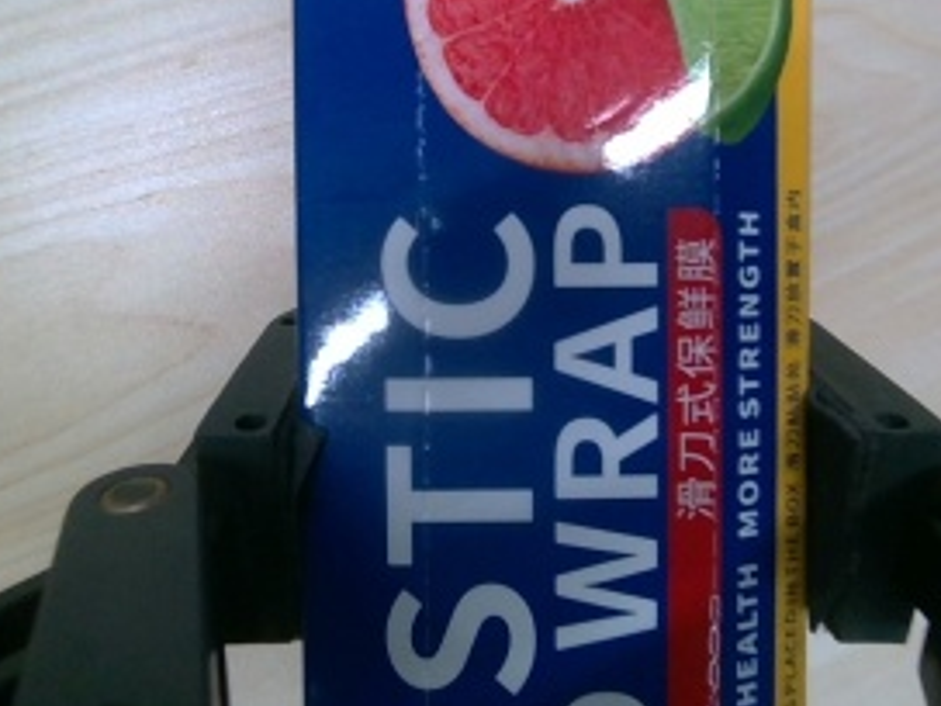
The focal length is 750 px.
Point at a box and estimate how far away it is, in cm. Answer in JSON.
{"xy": [555, 46], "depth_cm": 7.7}
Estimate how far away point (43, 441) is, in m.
0.150
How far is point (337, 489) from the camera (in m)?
0.078
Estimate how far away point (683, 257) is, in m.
0.079
